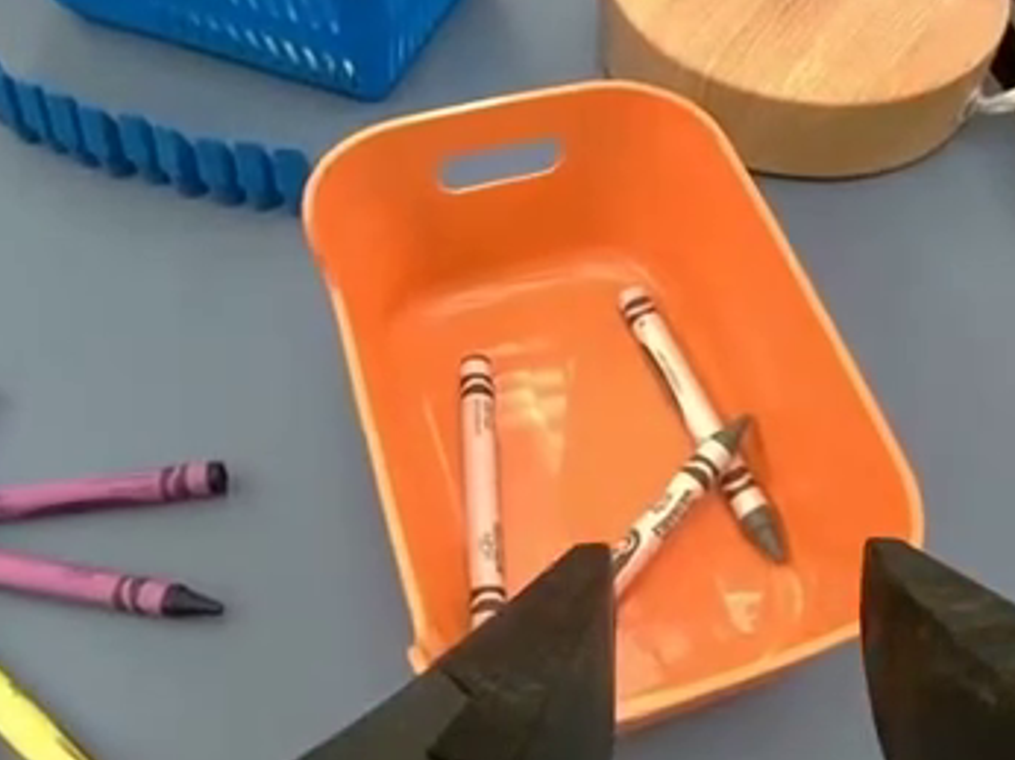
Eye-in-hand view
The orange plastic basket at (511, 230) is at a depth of 27 cm.
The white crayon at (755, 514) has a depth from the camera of 24 cm.
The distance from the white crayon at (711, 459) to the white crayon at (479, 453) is 6 cm.
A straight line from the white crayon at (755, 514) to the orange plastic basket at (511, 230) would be 11 cm long.
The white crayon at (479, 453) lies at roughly 24 cm from the camera.
